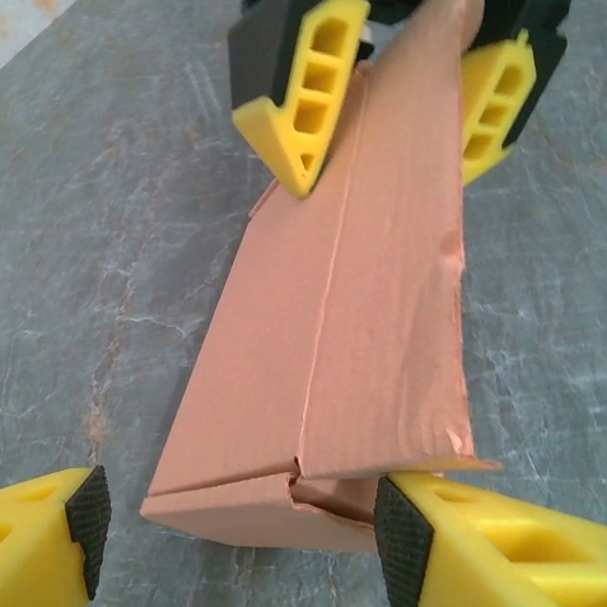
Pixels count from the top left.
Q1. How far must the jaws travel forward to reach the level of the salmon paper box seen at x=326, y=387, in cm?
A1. 2.6

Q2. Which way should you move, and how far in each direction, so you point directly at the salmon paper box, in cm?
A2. right 1.9, up 0.6

